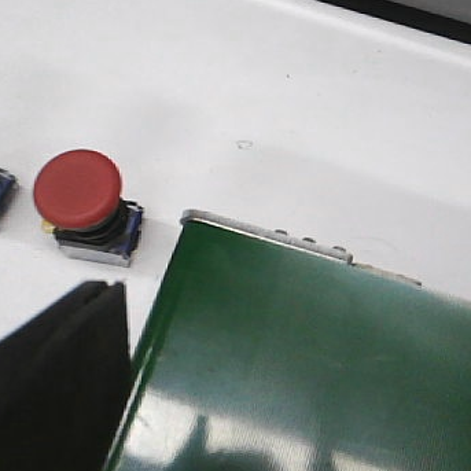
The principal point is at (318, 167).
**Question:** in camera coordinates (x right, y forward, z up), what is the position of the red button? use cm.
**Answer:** (-10.8, 30.3, -0.9)

